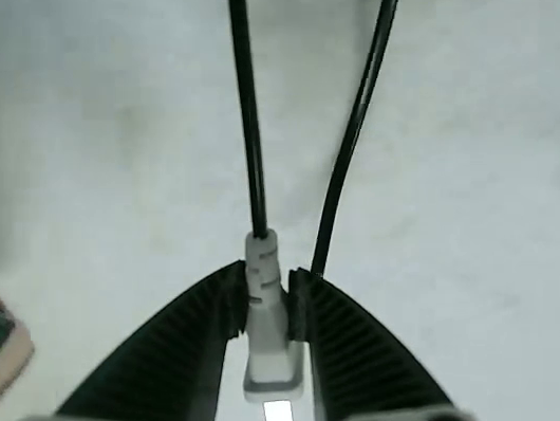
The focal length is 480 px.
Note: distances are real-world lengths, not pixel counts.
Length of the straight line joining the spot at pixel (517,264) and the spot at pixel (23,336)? 22.5 centimeters
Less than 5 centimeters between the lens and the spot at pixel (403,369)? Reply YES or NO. NO
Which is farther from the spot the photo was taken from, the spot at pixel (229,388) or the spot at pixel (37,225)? The spot at pixel (229,388)
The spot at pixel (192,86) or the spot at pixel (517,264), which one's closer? The spot at pixel (192,86)
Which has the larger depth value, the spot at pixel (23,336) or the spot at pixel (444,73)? The spot at pixel (23,336)
